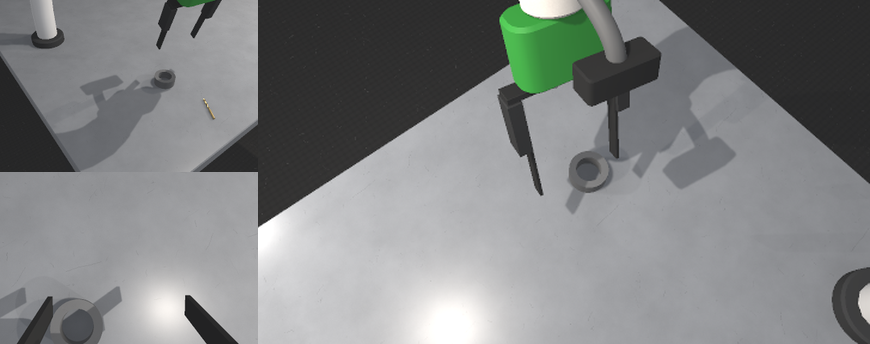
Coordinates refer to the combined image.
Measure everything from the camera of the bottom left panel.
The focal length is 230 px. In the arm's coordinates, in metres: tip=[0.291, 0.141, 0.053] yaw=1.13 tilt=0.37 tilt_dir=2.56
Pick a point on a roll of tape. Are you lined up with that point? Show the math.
Roll of tape: at (68, 343)
Going straight down, the gripper lands at: (109, 301)
Error right in the picture ≈ -0.039 m
Error up in the picture ≈ -0.036 m
Picture right, in the arm's axes = (cos(yaw), sin(yaw)) = (cos(1.13), sin(1.13)) = (0.427, 0.904)
Picture up, in the arm's axes = (-sin(yaw), cos(yaw)) = (-0.904, 0.427)
Move = error right * picture right + error up * picture up = -0.039 * (0.427, 0.904) + (-0.036) * (-0.904, 0.427) = (0.016, -0.051) m
New position = tip + move = (0.291, 0.141) + (0.016, -0.051) = (0.307, 0.090) m
Distance to move = sqrt(0.016^2 + (-0.051)^2) = 0.053 m
Lined up (within 0.02 m)? 0.053 >= 0.02, so no
